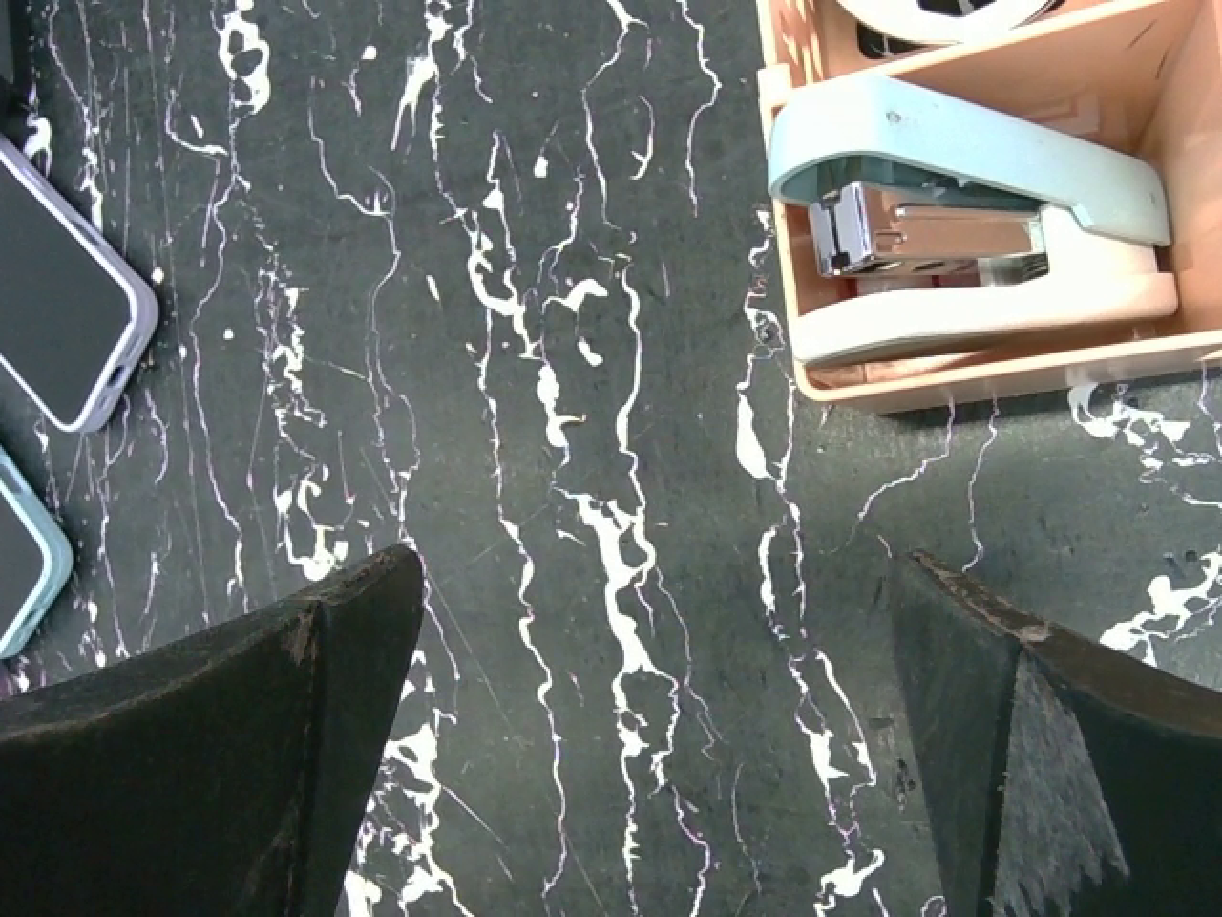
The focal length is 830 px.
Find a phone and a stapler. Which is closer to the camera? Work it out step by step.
Phone: pixel (14, 256), depth: about 36.6 cm
Stapler: pixel (963, 199), depth: about 16.6 cm
Comparison: 16.6 < 36.6
Answer: stapler
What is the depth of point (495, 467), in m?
0.30
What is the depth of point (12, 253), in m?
0.37
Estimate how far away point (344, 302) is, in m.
0.32
